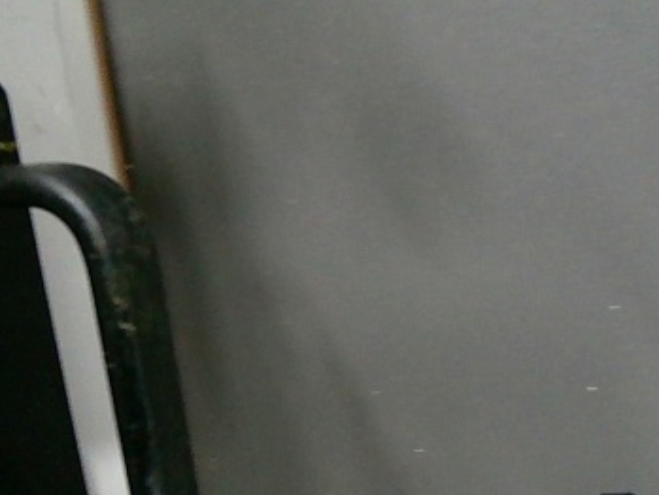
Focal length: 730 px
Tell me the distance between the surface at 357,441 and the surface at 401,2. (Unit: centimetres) Roughly 16.9 cm.
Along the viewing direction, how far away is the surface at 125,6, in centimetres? Its depth is about 29.6 cm.
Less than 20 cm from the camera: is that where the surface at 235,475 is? No.
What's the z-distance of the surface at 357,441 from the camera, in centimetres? The surface at 357,441 sits about 29.5 cm away.
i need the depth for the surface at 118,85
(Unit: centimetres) Close to 30.3 cm.
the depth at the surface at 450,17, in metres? That's 0.257 m.
